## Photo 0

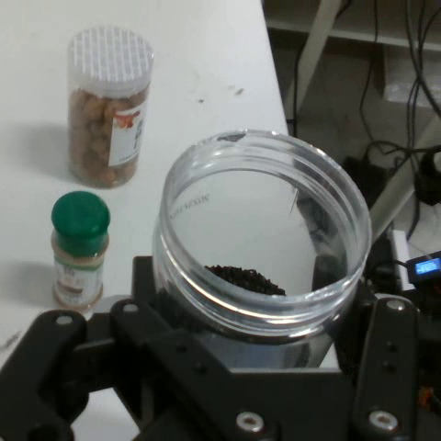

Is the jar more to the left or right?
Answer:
left
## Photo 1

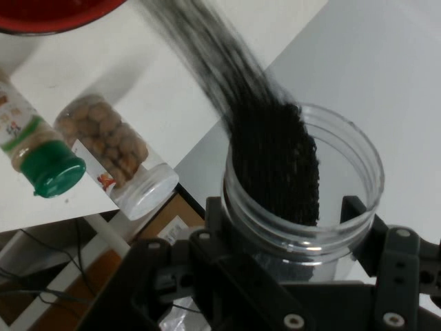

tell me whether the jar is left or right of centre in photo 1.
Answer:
left
